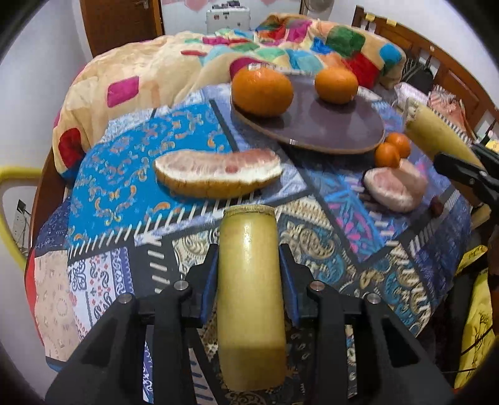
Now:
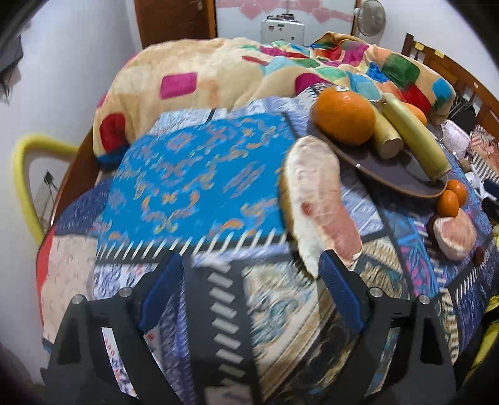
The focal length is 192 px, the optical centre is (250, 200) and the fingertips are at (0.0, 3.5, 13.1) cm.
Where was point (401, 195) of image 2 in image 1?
[328, 155]
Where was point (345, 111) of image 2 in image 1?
[256, 87]
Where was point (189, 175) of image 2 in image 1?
[128, 172]
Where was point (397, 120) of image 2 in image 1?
[322, 87]
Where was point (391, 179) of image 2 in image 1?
[314, 141]
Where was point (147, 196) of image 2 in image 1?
[98, 197]
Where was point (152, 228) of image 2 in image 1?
[103, 223]
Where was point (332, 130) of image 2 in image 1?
[250, 107]
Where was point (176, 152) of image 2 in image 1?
[118, 155]
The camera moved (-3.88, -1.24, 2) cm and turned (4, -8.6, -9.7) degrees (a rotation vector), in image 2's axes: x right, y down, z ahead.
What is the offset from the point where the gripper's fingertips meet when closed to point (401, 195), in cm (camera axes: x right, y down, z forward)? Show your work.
Same point in image 1: (328, 155)
Lens distortion: too large to triangulate
Estimated depth ≈ 14.7 cm
Right of the camera ≈ 15.1 cm
Down from the camera ≈ -0.5 cm
Offset = (right, down, depth) − fingertips = (15.1, -0.5, 14.7) − (0.0, 3.5, 13.1) = (15.1, -4.0, 1.6) cm
Would the fingertips close on that exact spot? no
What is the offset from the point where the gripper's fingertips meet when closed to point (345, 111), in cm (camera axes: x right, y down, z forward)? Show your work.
Same point in image 1: (256, 87)
Lens distortion: too large to triangulate
Estimated depth ≈ 14.1 cm
Right of the camera ≈ 8.4 cm
Down from the camera ≈ -7.9 cm
Offset = (right, down, depth) − fingertips = (8.4, -7.9, 14.1) − (0.0, 3.5, 13.1) = (8.4, -11.4, 1.0) cm
Would the fingertips close on that exact spot? no
